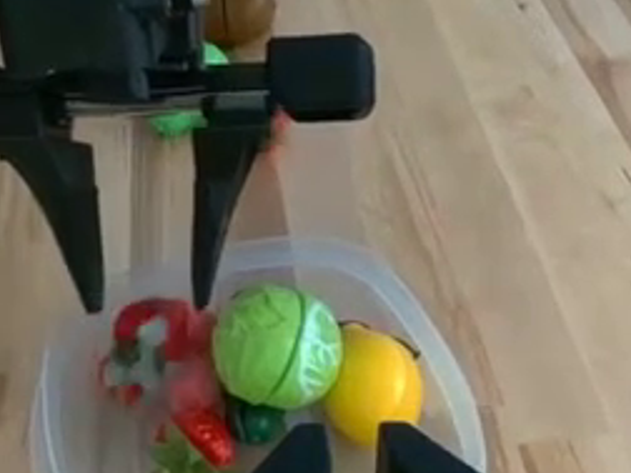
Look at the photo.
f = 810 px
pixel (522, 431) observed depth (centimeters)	38
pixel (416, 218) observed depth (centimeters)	49
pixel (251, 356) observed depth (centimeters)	33
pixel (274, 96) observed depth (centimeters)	32
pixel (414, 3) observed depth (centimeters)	68
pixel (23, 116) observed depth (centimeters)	29
